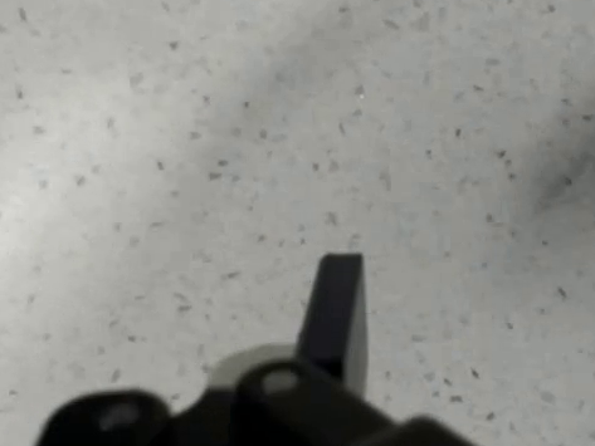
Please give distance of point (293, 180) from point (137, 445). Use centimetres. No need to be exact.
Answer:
about 12 centimetres
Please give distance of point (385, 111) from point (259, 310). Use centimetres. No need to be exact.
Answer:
about 6 centimetres
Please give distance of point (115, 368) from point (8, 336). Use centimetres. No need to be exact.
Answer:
about 3 centimetres
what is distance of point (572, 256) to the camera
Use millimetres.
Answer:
about 216 millimetres
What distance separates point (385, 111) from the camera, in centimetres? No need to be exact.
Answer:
about 22 centimetres
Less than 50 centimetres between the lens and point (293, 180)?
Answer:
yes
